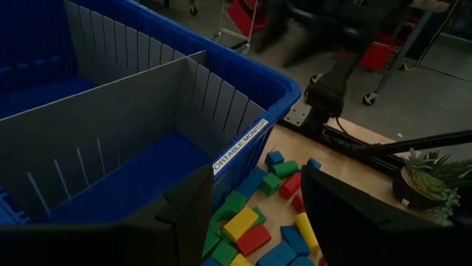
(1) Relative to my fingertips, how far to the side is the yellow block near (238, 225)? Reply in plain English.
Solution: I'd say 1.0 cm to the left.
(2) Teleop check: in the wrist view, should I jog up or down to line up with the red block near (254, 239), and how far? Reply in plain English.
Solution: 24.1 cm down in the tool frame.
(3) In the gripper frame, what's the up/down move from the current aim to the yellow block near (238, 225)? Reply in plain English.
Solution: Offset is 21.8 cm down.
